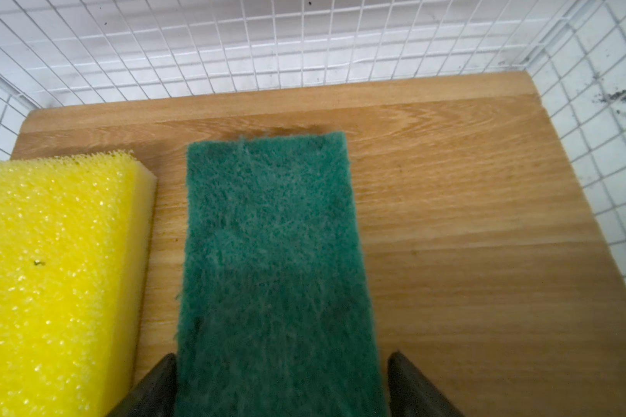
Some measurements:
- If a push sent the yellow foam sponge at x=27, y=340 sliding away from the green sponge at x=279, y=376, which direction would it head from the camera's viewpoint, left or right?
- Left
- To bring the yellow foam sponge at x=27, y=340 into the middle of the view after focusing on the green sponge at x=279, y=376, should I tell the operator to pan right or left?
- Left
